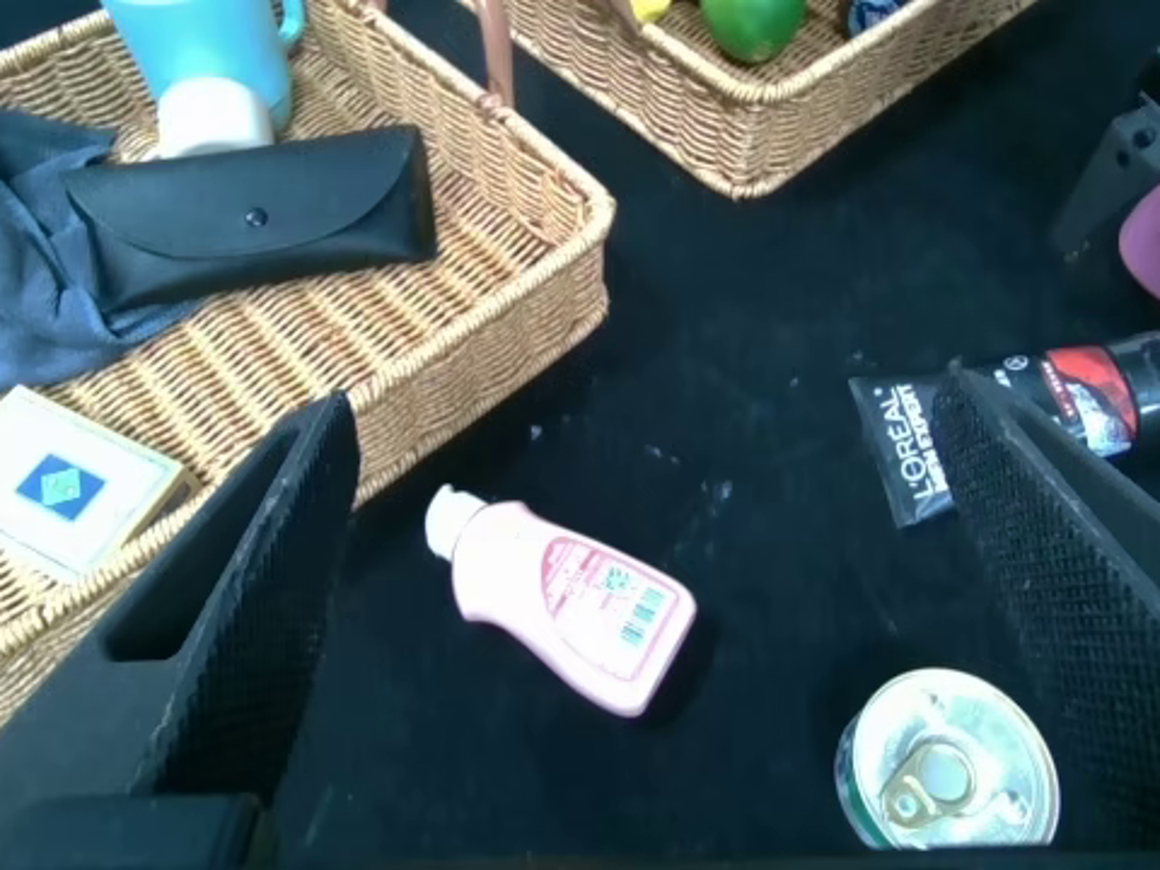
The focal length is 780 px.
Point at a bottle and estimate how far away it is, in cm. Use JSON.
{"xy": [588, 605], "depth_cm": 29.2}
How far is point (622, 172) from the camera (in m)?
0.449
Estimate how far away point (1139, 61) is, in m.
0.490
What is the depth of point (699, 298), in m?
0.402
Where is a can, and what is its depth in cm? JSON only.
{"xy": [943, 764], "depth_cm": 25.9}
